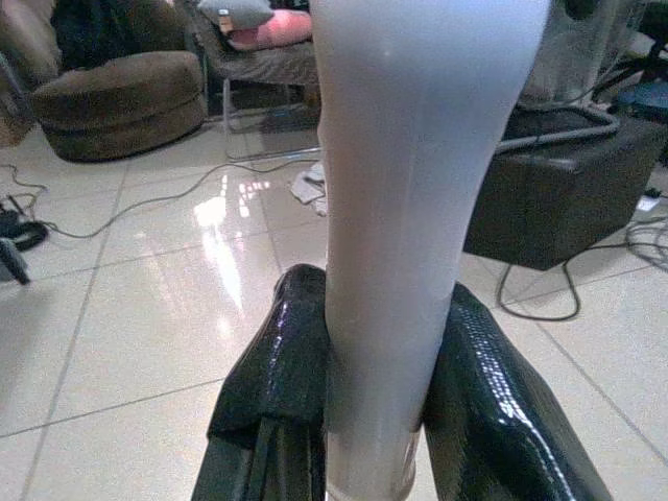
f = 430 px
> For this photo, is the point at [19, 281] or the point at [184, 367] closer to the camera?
The closer one is the point at [184, 367].
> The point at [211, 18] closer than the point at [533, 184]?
No.
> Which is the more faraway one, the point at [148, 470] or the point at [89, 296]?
The farther one is the point at [89, 296].
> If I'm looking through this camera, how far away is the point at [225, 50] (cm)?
147.0 centimeters from the camera.
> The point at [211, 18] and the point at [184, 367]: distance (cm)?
roughly 111.0 centimeters
